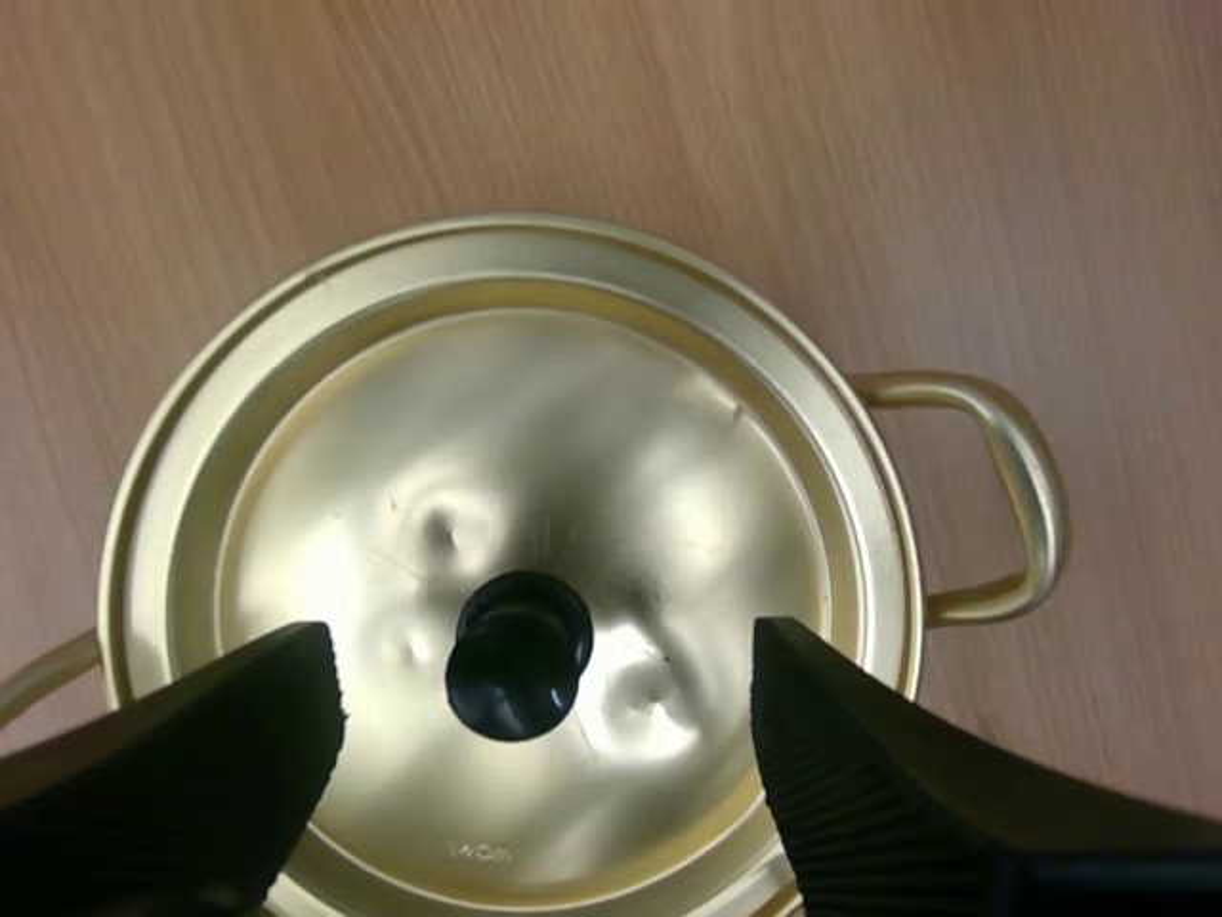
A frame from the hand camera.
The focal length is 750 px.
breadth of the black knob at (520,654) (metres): 0.024
